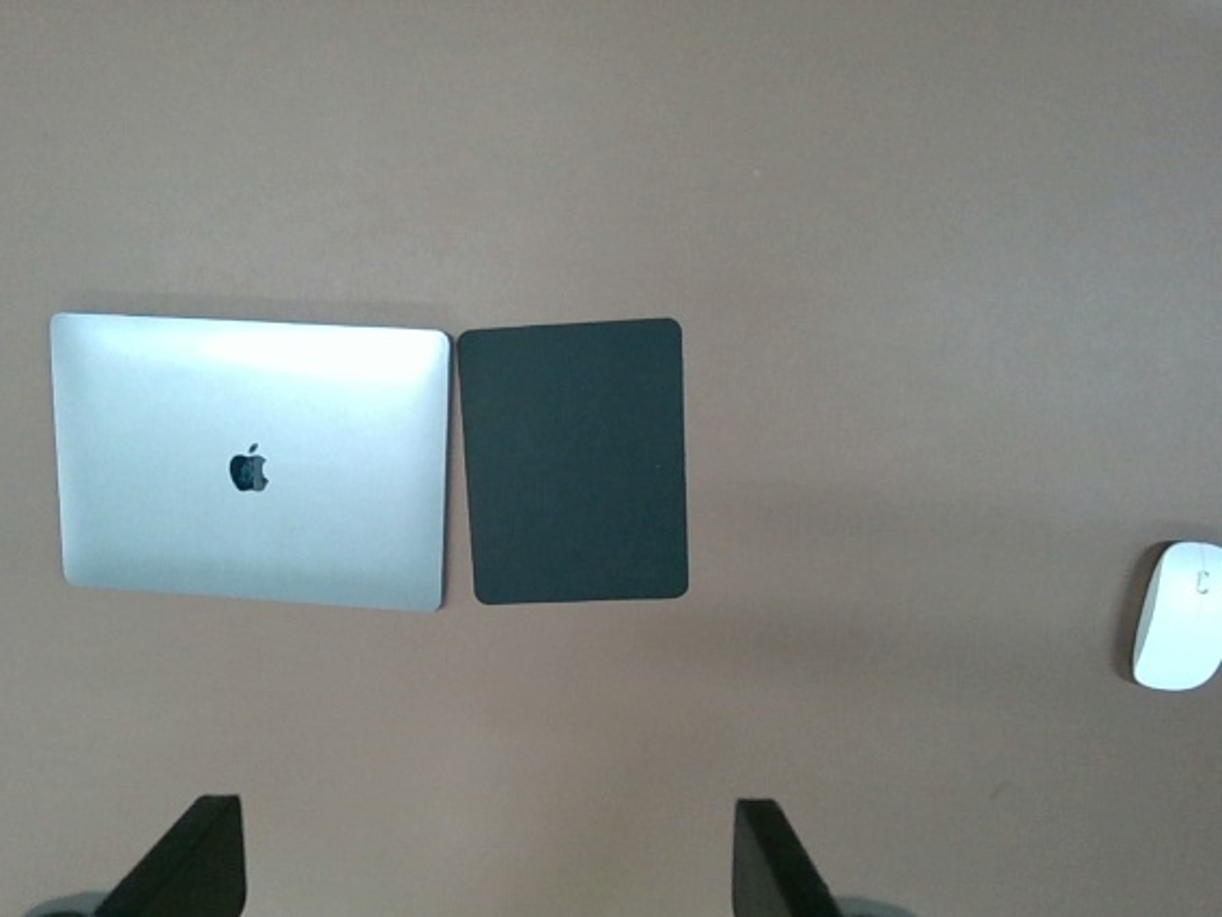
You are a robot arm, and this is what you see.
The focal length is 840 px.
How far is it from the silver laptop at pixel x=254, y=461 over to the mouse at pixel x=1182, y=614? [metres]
0.689 m
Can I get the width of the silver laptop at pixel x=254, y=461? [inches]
8.2 in
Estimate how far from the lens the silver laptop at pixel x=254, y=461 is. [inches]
24.9 in
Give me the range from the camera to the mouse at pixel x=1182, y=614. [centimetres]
59.5 cm
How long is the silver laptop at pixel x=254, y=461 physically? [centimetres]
30.4 cm
